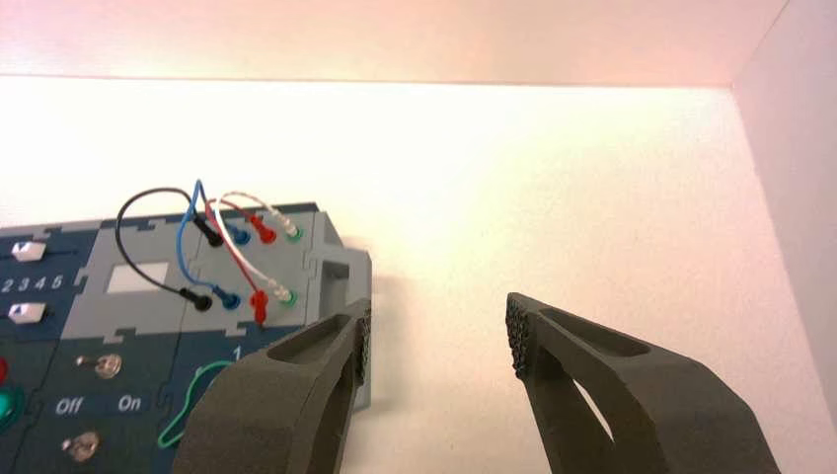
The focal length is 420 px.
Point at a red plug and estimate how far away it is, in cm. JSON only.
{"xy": [266, 232], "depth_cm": 34.7}
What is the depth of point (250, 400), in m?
0.07
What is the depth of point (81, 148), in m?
0.55
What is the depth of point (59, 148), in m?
0.55
